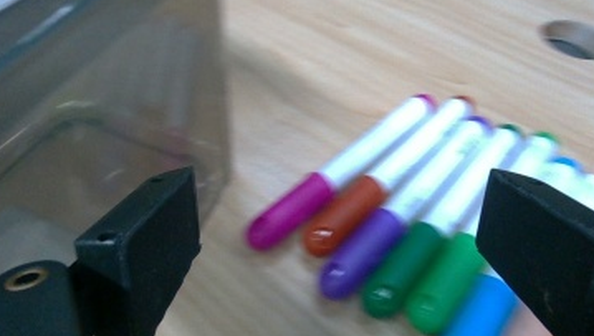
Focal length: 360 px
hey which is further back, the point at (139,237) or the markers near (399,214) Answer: The markers near (399,214).
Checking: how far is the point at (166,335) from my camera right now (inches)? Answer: 5.8in.
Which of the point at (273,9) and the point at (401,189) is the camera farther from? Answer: The point at (273,9).
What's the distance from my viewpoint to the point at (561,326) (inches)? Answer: 2.6in.
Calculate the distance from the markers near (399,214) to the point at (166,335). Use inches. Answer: 4.4in.
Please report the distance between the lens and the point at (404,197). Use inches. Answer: 6.6in.
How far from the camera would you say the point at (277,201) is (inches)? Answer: 6.6in.
